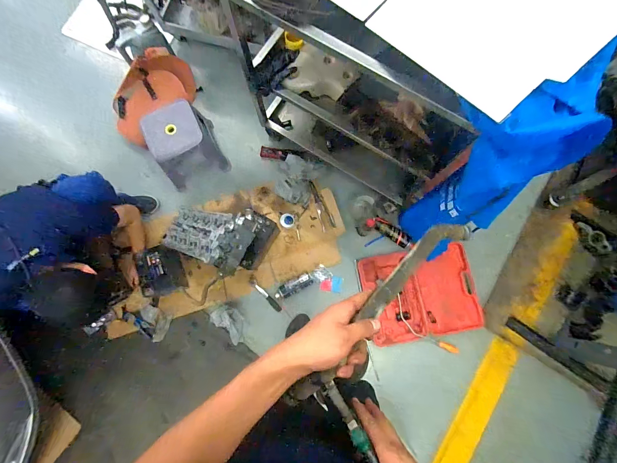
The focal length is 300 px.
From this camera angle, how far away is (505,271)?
141.0cm

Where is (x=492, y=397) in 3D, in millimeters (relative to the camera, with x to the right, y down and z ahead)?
(803, 725, 1329)

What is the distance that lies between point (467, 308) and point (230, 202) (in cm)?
120.6

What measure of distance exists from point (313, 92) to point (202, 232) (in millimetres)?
678

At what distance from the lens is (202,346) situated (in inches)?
54.39

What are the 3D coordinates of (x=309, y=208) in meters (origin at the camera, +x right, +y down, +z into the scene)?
(0.002, -0.112, 1.488)

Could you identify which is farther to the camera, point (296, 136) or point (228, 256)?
point (296, 136)

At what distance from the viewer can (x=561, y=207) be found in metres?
1.434

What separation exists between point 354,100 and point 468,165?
1.663 ft

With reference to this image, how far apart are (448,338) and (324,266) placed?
639 millimetres

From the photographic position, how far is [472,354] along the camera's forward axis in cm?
133.2

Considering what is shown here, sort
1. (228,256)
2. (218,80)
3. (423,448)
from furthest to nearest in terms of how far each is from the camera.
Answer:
(218,80) > (423,448) > (228,256)

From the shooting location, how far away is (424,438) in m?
1.309

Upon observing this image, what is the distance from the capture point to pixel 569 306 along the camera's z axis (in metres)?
1.360

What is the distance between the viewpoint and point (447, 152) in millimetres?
978

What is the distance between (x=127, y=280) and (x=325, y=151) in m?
1.072

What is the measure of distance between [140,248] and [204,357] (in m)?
0.568

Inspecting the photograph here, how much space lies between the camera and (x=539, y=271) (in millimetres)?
1349

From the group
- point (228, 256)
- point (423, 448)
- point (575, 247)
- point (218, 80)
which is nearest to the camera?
point (228, 256)

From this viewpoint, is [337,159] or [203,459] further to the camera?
[337,159]

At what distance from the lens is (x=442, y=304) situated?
1369 millimetres

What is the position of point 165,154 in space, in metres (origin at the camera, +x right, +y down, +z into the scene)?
(-0.646, -0.348, 1.373)

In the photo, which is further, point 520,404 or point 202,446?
point 520,404
